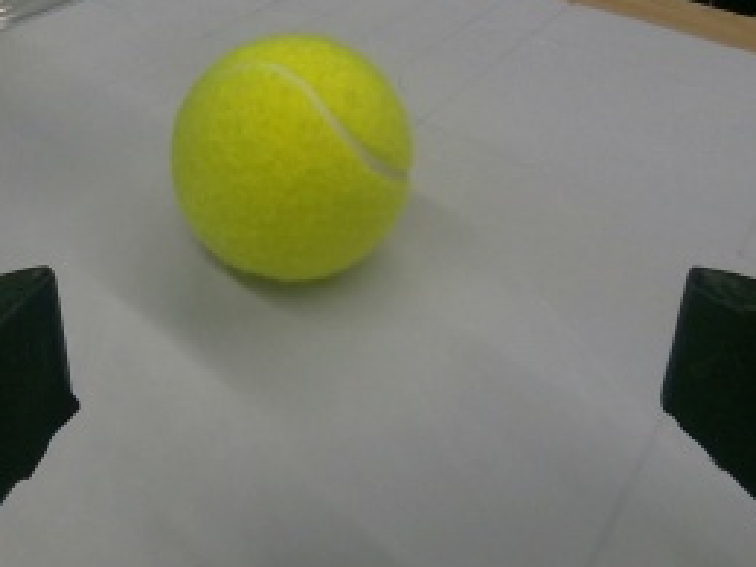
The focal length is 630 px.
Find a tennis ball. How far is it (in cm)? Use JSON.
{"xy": [289, 135], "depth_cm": 14.3}
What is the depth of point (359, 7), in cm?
32.4
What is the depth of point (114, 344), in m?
0.171
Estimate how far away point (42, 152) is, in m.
0.232
